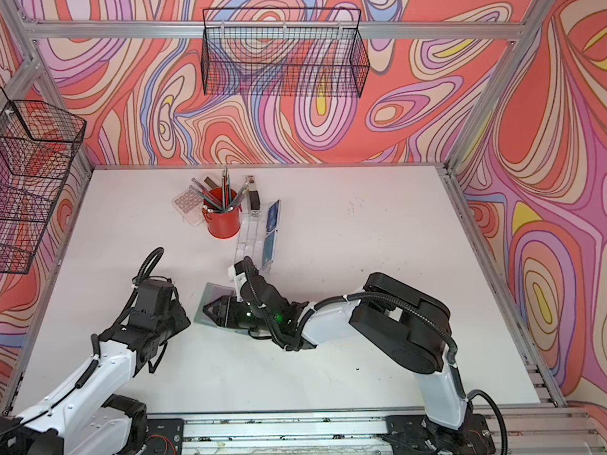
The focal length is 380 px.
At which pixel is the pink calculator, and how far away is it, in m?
(189, 203), 1.122 m
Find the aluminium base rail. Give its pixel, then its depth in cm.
(375, 454), 73.5 cm
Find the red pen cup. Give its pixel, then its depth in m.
(221, 212), 1.006 m
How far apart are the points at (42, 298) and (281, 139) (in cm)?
81.2
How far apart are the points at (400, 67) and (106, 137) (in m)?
0.892
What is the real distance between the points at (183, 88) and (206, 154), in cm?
24.4
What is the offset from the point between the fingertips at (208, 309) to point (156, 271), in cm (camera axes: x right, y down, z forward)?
-9.2, -10.9, -11.5
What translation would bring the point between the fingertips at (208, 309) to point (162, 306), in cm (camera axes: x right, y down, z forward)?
-6.0, -6.0, -19.5
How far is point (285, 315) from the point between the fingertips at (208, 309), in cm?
22.2
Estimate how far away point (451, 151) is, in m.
1.252
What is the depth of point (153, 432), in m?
0.744
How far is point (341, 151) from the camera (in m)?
1.252
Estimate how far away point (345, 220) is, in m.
1.110
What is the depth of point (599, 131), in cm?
74.0
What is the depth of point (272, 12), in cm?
93.2
